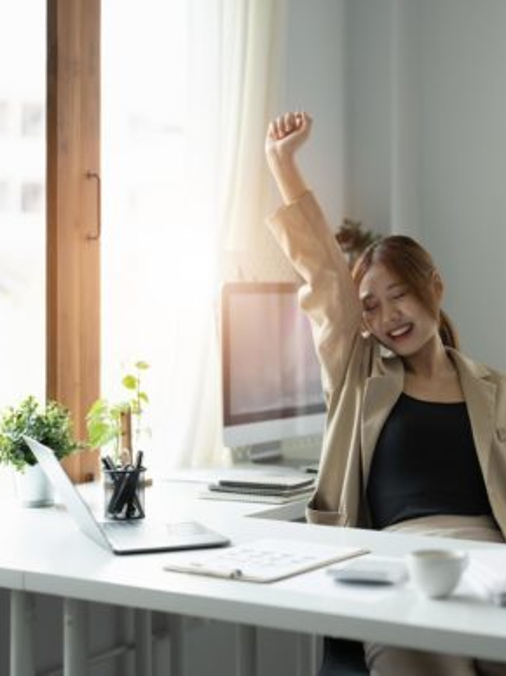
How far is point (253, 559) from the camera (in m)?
1.769
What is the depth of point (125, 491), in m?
2.166
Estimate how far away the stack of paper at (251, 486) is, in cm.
260.5
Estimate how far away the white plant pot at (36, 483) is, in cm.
238.1
